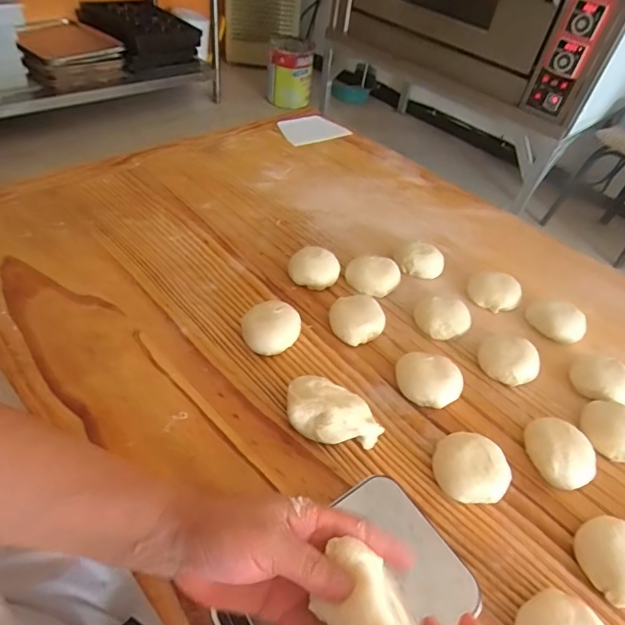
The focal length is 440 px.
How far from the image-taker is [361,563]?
0.25 metres

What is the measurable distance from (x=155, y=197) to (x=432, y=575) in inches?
24.86

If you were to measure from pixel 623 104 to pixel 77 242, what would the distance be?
182.2 cm

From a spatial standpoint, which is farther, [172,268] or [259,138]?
[259,138]

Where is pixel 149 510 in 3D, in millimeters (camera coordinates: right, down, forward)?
(-94, 114, 255)

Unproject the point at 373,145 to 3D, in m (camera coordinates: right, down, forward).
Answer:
(0.123, -0.336, 0.891)

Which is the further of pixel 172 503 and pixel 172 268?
pixel 172 268

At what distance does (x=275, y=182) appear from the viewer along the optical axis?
2.551 ft

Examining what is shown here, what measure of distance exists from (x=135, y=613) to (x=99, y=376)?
0.31m

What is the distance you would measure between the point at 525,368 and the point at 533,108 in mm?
1268

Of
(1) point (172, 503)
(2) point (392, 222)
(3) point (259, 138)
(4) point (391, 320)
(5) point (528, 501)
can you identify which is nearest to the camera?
(1) point (172, 503)

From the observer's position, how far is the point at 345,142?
2.967ft

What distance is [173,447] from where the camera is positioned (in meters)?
0.42

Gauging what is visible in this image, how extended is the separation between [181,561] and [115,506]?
50 mm

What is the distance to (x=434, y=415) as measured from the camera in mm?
476

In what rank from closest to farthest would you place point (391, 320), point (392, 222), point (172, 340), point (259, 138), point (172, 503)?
point (172, 503) → point (172, 340) → point (391, 320) → point (392, 222) → point (259, 138)

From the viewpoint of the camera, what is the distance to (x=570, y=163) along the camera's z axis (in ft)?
5.67

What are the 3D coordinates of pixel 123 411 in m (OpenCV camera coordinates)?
(-0.189, 0.099, 0.442)

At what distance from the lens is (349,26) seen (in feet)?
6.32

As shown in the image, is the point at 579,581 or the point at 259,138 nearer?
the point at 579,581

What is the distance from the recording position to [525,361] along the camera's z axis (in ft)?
1.65

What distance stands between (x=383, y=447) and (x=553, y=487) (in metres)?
0.17

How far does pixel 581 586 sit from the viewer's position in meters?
0.37
